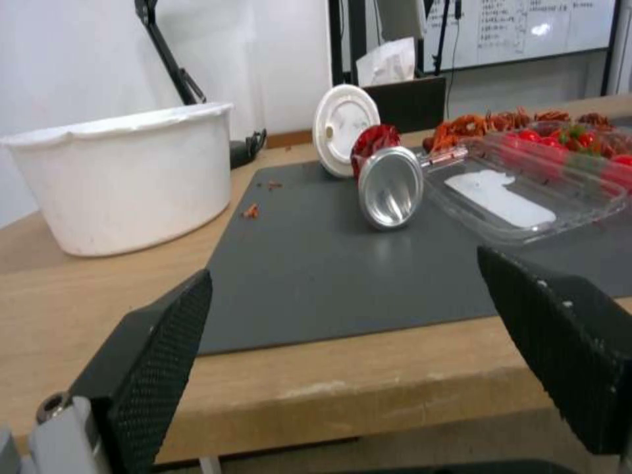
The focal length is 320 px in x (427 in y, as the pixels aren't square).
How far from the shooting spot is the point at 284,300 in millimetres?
212

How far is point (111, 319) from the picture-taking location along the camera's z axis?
0.744 feet

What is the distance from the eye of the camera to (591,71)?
2.682 meters

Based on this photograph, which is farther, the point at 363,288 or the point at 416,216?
the point at 416,216

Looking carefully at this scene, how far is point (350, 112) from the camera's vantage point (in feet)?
1.341

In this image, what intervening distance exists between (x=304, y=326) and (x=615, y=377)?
0.464 feet

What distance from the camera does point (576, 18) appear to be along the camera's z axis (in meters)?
2.384

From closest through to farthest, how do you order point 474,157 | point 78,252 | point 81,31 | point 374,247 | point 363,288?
point 363,288
point 374,247
point 78,252
point 474,157
point 81,31

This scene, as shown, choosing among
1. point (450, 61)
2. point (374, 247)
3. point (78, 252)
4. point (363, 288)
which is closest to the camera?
point (363, 288)

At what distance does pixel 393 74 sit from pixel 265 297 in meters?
0.587

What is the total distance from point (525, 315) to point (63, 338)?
265mm

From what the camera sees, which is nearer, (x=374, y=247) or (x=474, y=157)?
(x=374, y=247)

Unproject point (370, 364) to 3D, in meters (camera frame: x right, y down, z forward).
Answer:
(0.028, 0.046, 0.158)

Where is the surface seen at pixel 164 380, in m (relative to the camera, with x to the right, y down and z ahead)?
(-0.040, 0.028, 0.085)

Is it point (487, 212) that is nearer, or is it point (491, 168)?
point (487, 212)

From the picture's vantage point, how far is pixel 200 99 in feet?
1.968

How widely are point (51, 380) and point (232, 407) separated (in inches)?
4.62

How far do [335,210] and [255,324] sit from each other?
0.549 ft

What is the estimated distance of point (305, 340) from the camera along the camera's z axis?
0.585 feet

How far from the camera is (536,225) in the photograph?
0.242 meters

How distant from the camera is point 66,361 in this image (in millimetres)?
196

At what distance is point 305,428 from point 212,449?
4.5cm

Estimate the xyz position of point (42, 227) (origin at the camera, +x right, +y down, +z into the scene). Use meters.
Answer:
(-0.360, -0.012, 0.420)
